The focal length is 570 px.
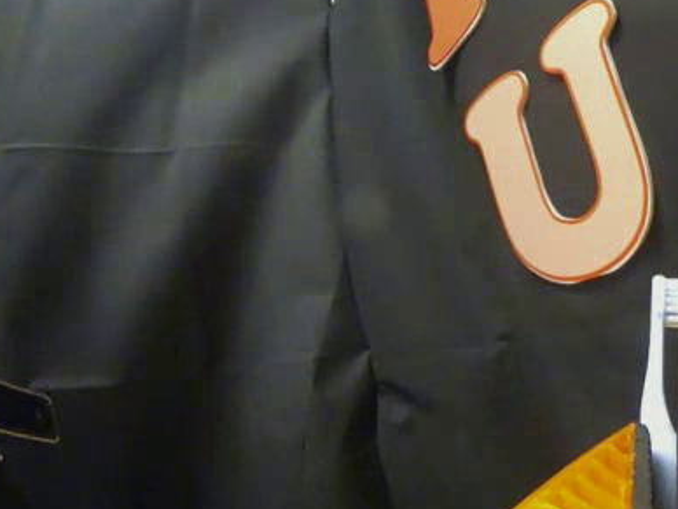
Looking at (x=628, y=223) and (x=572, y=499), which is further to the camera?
(x=628, y=223)

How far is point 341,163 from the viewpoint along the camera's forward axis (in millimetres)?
966

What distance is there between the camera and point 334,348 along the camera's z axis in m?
0.866

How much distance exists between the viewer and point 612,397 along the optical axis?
52.6cm

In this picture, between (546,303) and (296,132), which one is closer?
(546,303)

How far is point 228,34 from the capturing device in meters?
0.980

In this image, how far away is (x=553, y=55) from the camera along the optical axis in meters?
0.555

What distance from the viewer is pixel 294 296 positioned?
0.894 m

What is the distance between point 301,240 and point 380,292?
0.163 meters

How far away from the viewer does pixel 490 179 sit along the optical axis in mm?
674

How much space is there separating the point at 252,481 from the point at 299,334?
29.9 cm

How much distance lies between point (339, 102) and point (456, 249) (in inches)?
16.50

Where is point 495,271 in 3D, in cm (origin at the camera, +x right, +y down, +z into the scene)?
(19.6, 2.5, 68.0)

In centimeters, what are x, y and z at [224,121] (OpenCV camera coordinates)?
(-21.7, -23.8, 94.7)

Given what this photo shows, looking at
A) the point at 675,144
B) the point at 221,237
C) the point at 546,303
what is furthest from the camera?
the point at 221,237

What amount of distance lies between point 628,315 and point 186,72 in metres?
0.843

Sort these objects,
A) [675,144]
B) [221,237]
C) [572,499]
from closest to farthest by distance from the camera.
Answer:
[572,499], [675,144], [221,237]

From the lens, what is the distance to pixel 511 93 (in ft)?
2.055

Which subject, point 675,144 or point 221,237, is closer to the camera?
point 675,144

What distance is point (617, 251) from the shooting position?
500 millimetres

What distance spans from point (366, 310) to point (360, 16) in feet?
1.895

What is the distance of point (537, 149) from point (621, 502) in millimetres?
564

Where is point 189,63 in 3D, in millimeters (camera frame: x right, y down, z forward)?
(-308, -349, 948)
